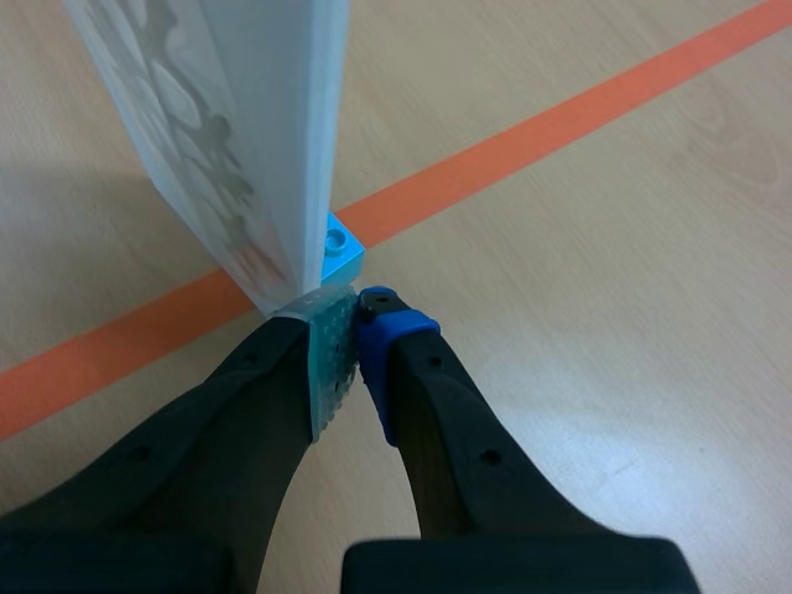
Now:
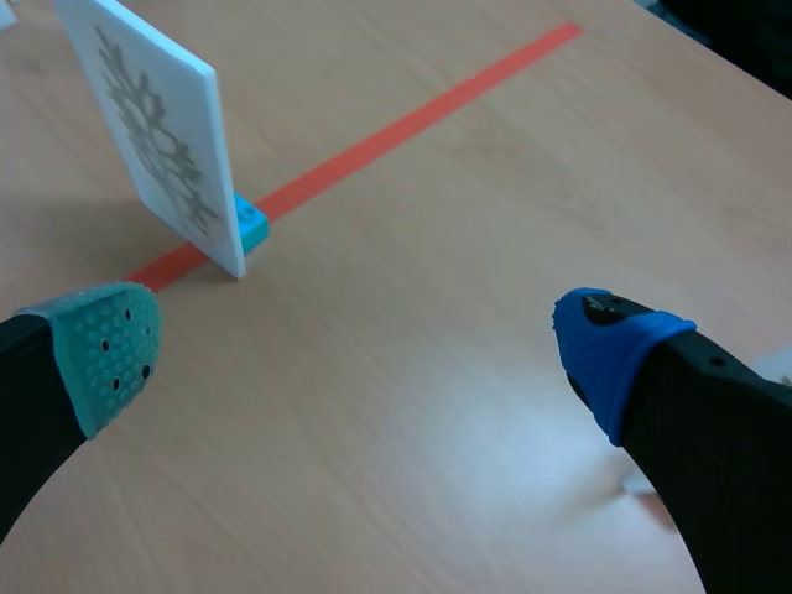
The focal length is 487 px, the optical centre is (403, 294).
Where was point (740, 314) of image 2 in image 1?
out of view
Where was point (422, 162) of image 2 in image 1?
[620, 172]
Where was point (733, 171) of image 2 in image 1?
out of view
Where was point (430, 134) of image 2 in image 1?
[633, 124]
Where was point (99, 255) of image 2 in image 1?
[69, 273]
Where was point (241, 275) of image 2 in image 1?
hidden
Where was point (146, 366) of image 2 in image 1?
on the gripper
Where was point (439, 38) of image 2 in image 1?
out of view
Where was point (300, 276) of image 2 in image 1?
hidden
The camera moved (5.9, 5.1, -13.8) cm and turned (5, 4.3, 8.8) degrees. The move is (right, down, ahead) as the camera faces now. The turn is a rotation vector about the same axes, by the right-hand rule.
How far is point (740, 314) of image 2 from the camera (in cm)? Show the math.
Same point in image 1: out of view, so can't triangulate
Estimated depth ≈ 33.6 cm
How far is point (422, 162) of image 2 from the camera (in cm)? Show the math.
Same point in image 1: (620, 172)
Lens distortion: small
With the camera's turn undone = (620, 172) rotated by (-5, -4.3, -8.8) degrees = (557, 192)
Parallax in x = 557 − 422 = 135 px
Pixels from centre = 557 − 403 = 154 px
Depth = (focal length × move right − pixels from centre × move ahead) / parallax = (487 × 5.9 − 154 × (-13.8)) / 135 = (2873.3 − (-2125.2)) / 135 = 4998.5 / 135 = 37.0 cm
